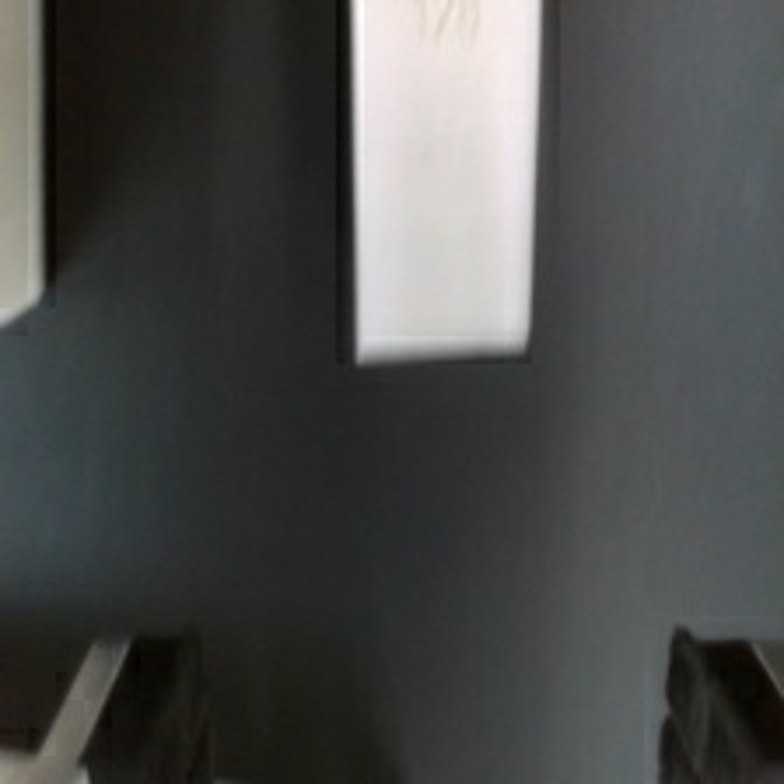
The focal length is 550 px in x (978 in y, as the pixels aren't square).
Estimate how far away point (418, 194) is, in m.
0.096
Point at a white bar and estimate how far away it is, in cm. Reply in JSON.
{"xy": [446, 92], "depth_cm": 9.3}
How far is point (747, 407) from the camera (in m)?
0.137
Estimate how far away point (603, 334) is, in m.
0.133
